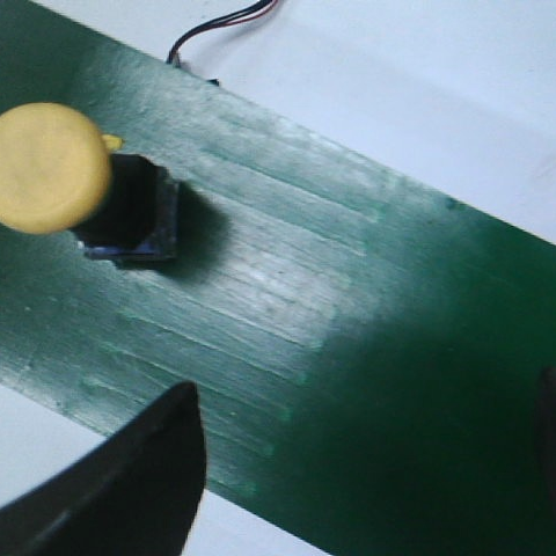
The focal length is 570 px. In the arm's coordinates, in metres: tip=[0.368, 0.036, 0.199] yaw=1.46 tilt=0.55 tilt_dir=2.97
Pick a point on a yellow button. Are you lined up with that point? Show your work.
Yellow button: at (55, 174)
Where the gripper would land: (366, 399)
Offset right in the picture ≈ -0.084 m
Offset up in the picture ≈ 0.064 m
Picture right, in the arm's axes = (cos(yaw), sin(yaw)) = (cos(1.46), sin(1.46)) = (0.111, 0.994)
Picture up, in the arm's axes = (-sin(yaw), cos(yaw)) = (-0.994, 0.111)
Move = offset right · picture right + offset up · picture up = -0.084 · (0.111, 0.994) + 0.064 · (-0.994, 0.111) = (-0.073, -0.076) m
Target = tip + move = (0.368, 0.036) + (-0.073, -0.076) = (0.295, -0.040) m
Length of the move = √((-0.073)² + (-0.076)²) = 0.105 m
Lined up (within 0.02 m)? 0.105 ≥ 0.02, so no
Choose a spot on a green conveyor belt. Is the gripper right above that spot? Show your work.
Green conveyor belt: at (365, 327)
Where the gripper would land: (366, 399)
Offset right in the picture ≈ 0.001 m
Offset up in the picture ≈ 0.028 m
Picture right, in the arm's axes = (cos(yaw), sin(yaw)) = (cos(1.46), sin(1.46)) = (0.111, 0.994)
Picture up, in the arm's axes = (-sin(yaw), cos(yaw)) = (-0.994, 0.111)
Move = offset right · picture right + offset up · picture up = 0.001 · (0.111, 0.994) + 0.028 · (-0.994, 0.111) = (-0.028, 0.004) m
Target = tip + move = (0.368, 0.036) + (-0.028, 0.004) = (0.340, 0.040) m
Length of the move = √((-0.028)² + 0.004²) = 0.028 m
Lined up (within 0.02 m)? 0.028 ≥ 0.02, so no
